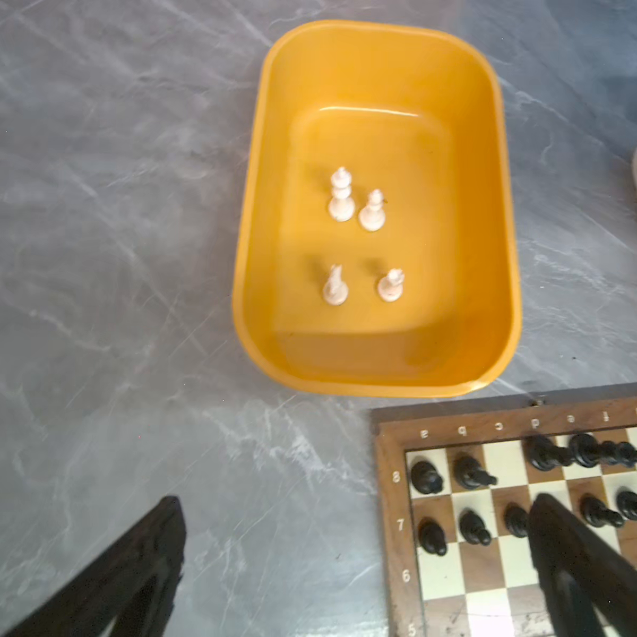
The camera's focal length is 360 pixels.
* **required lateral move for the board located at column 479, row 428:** right
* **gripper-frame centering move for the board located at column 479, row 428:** right by 0.082 m, then down by 0.083 m
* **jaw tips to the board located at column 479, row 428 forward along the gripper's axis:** 0.118 m
